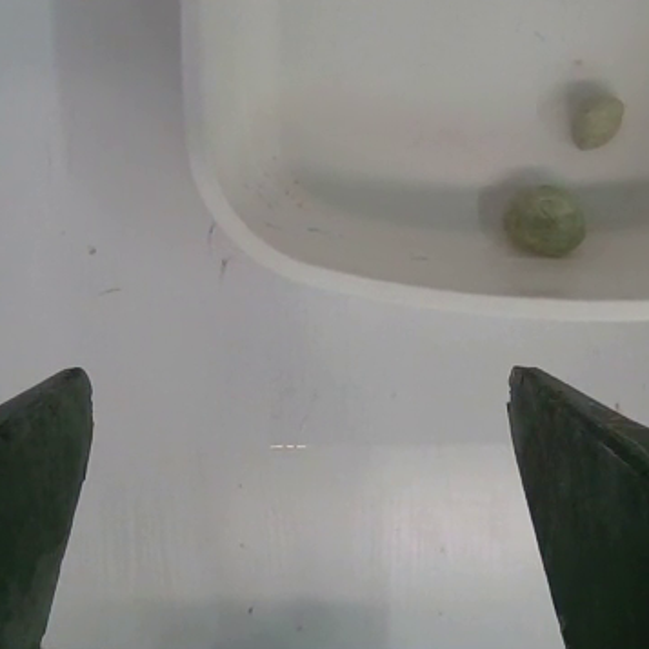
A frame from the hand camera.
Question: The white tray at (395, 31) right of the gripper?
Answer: yes

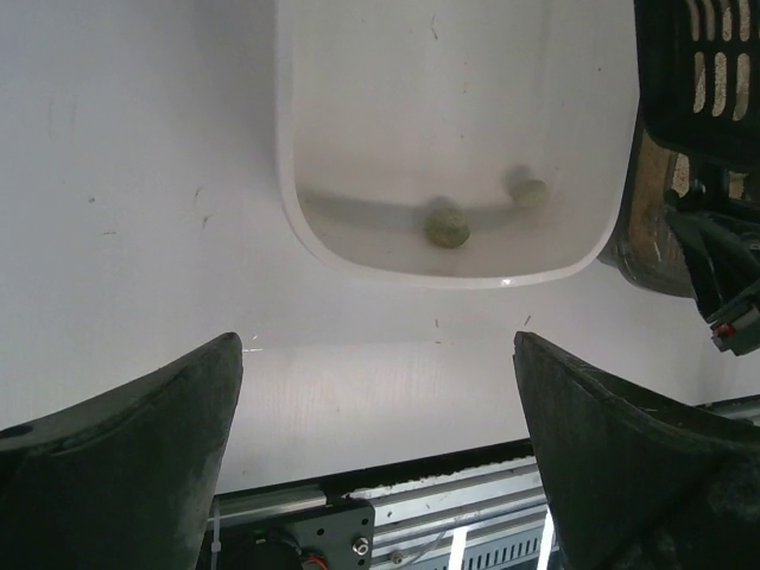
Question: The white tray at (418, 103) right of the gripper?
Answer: yes

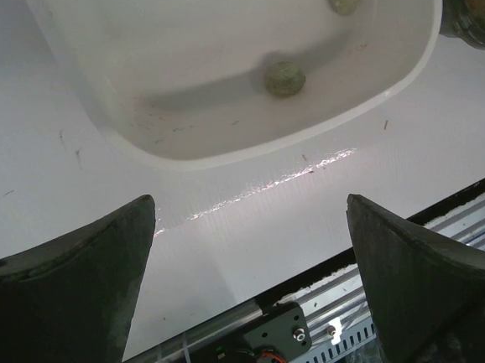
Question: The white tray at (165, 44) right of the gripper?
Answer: no

